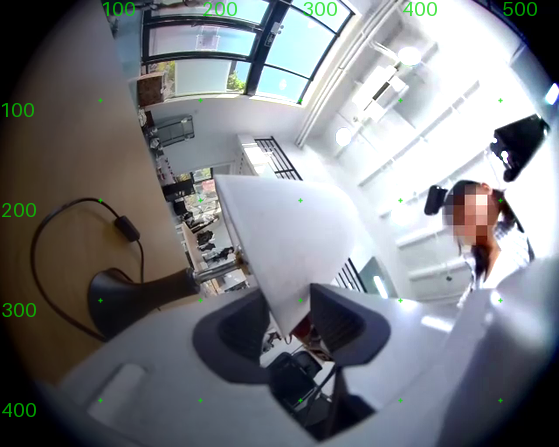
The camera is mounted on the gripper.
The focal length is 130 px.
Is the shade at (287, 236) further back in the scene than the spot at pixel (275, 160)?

no

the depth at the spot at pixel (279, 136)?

about 3.94 meters

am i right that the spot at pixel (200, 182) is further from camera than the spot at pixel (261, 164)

yes

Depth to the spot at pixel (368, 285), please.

about 3.19 meters

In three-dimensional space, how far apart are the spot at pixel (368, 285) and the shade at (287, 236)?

about 4.28 meters

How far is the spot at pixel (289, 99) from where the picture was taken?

about 2.98 meters

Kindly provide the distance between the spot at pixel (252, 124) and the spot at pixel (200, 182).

about 2.55 meters

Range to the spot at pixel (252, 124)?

about 3.10 meters

